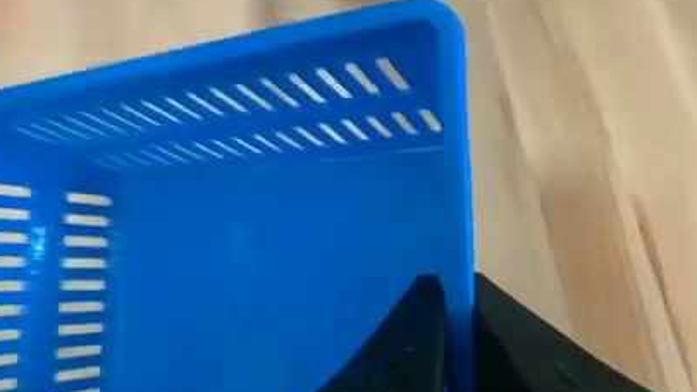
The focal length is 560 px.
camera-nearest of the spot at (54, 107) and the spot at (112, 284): spot at (54, 107)
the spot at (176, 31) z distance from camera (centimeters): 34.7
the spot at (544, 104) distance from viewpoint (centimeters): 29.2
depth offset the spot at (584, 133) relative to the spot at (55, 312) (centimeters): 10.1
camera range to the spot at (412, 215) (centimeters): 16.2
